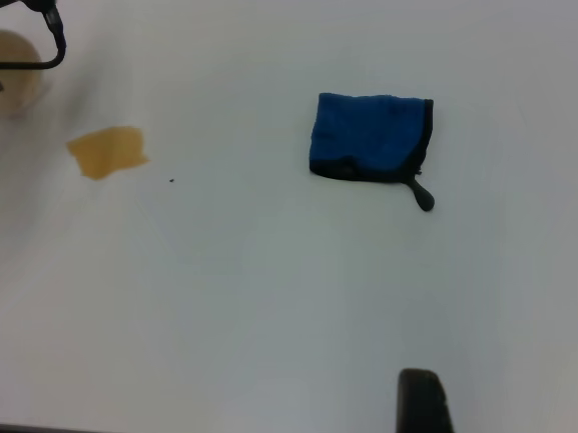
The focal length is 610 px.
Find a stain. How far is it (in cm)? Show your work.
Position in the image: (103, 152)
Endpoints: (78, 162), (143, 139)
Apparent size = √((143 − 78)² + (162 − 139)²) = 69 px
Real size ≈ 6.7 cm
Depth = focal length × real size / apparent size = 610 × 6.7 / 69 = 59.2 cm
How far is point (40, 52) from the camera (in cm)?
69.0
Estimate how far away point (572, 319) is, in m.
0.514
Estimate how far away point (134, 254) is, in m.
0.551
